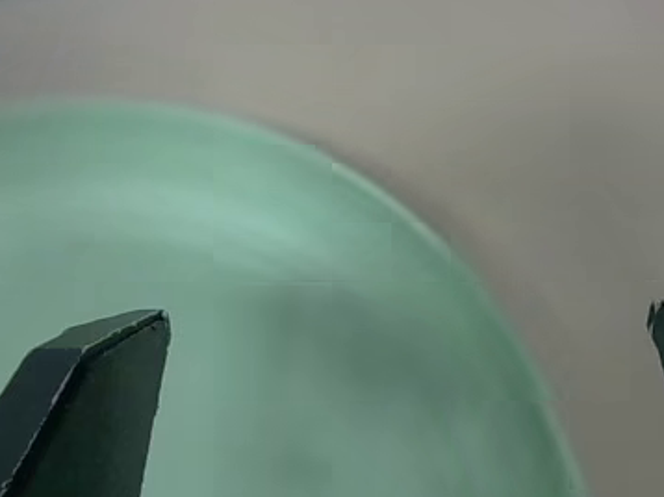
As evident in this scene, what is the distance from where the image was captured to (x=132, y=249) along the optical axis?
0.158 metres

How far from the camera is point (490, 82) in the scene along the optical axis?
0.582 feet

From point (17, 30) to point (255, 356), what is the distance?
98 mm

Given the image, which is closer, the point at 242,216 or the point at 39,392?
the point at 39,392

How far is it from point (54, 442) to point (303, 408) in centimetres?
8.4

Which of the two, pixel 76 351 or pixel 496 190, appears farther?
pixel 496 190

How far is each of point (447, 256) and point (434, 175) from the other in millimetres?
19

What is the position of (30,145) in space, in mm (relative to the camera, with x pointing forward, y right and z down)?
(163, -68, -23)

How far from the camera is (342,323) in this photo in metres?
0.154

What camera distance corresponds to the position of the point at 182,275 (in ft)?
0.515

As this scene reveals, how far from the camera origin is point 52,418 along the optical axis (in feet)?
0.226

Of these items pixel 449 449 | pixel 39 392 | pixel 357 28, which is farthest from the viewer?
pixel 357 28

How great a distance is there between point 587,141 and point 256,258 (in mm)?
82

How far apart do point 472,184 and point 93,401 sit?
10.7cm

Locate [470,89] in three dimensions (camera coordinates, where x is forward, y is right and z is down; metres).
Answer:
(0.175, 0.033, -0.038)

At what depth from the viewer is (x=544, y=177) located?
16.5 cm

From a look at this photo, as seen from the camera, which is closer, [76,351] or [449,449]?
[76,351]

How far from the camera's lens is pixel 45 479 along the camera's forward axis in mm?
66

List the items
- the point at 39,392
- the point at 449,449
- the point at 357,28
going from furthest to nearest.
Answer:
the point at 357,28 > the point at 449,449 > the point at 39,392

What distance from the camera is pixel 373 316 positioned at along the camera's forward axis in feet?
0.510

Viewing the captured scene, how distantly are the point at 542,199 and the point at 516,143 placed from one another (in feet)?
0.051

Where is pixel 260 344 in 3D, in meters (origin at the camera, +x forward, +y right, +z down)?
(0.152, -0.015, 0.020)

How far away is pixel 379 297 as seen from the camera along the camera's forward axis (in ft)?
0.514
